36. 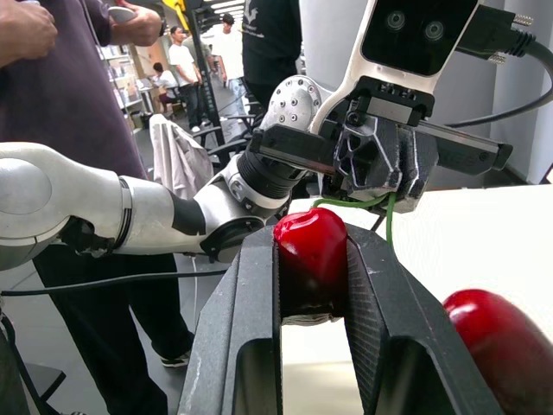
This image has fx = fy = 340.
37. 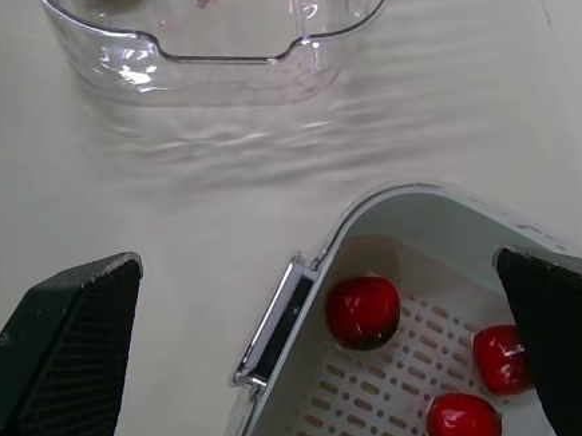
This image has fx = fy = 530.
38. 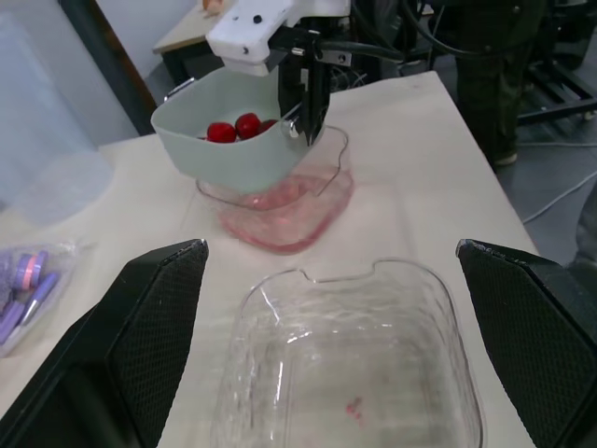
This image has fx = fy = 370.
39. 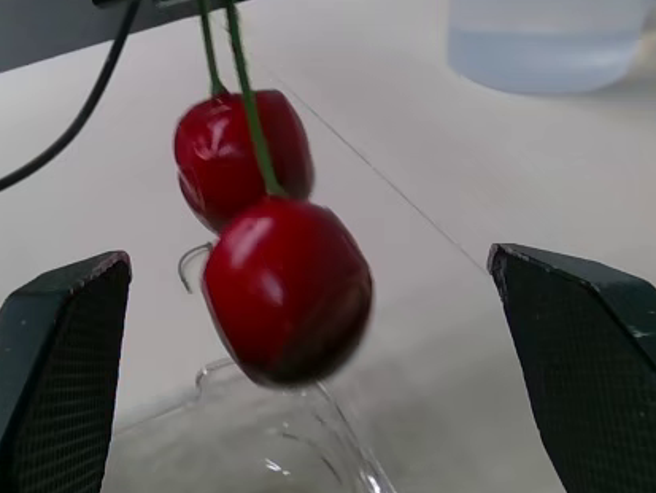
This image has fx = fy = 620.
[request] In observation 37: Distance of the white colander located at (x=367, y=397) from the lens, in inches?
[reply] 9.3 in
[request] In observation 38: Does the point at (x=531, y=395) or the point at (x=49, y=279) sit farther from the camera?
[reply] the point at (x=49, y=279)
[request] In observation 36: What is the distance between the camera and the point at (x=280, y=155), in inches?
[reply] 6.8 in
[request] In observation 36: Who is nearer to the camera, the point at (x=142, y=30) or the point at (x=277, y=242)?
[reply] the point at (x=277, y=242)
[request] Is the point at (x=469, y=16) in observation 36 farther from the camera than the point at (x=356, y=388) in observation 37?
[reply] no
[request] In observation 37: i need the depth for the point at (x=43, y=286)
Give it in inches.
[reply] 2.9 in
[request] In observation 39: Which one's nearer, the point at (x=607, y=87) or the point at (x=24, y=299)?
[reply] the point at (x=24, y=299)
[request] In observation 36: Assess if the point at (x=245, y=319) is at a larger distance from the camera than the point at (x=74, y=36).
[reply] no
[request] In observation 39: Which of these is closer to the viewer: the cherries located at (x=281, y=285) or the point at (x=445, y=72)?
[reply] the cherries located at (x=281, y=285)
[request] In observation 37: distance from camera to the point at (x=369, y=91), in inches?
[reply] 11.4 in
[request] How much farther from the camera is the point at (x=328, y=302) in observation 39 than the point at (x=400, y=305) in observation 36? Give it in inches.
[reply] 1.0 in
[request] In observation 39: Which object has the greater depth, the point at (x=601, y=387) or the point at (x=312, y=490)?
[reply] the point at (x=312, y=490)
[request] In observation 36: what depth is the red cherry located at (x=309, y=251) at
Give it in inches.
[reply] 3.2 in
